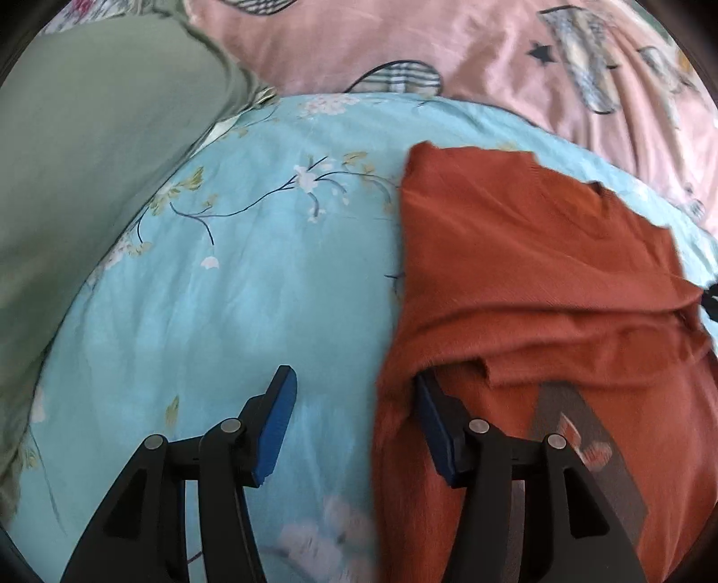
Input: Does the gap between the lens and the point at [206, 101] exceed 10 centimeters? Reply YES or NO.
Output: YES
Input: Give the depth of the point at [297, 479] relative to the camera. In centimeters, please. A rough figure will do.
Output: 10
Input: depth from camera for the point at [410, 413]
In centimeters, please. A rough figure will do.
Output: 11
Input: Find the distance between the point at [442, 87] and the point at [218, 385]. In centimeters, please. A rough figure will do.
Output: 44
